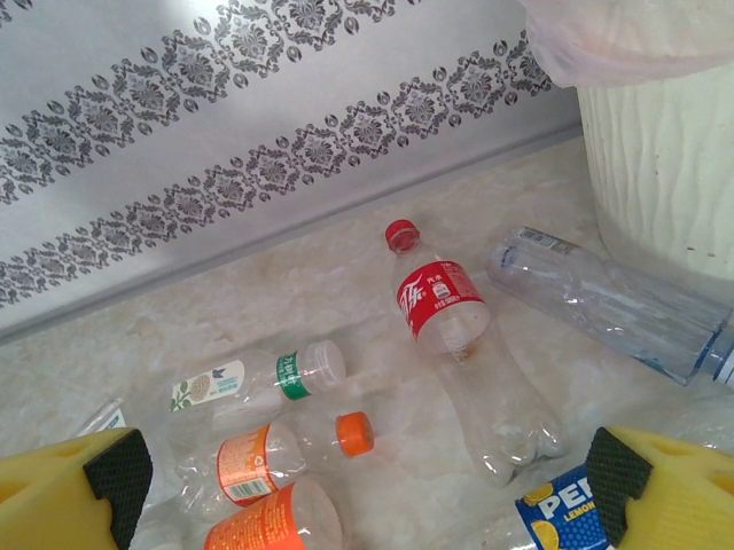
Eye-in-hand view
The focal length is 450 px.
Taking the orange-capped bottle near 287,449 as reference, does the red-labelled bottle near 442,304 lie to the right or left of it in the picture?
right
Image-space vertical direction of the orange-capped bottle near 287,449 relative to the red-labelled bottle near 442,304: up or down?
down
